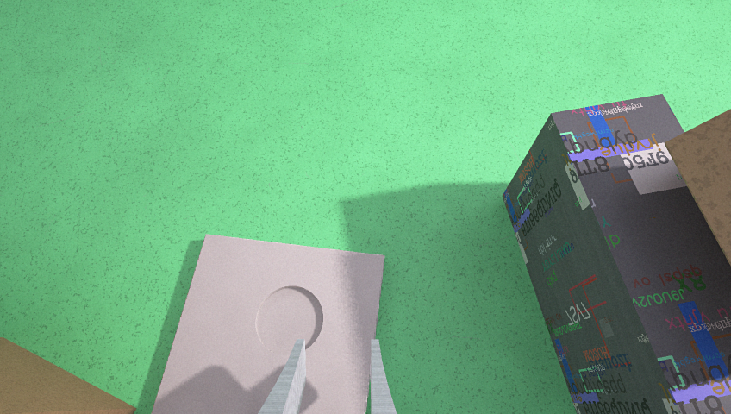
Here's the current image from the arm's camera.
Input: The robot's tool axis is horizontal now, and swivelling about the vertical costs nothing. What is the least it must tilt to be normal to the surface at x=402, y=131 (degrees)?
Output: 90 deg
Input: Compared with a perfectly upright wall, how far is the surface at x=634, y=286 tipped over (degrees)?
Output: 90 deg
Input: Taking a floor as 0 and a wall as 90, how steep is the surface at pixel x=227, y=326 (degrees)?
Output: 0 deg
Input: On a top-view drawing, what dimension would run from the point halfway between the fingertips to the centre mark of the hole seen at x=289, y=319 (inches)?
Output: 1.2in
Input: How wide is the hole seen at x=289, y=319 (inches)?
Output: 1.2in
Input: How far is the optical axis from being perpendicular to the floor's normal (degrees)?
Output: 66 deg
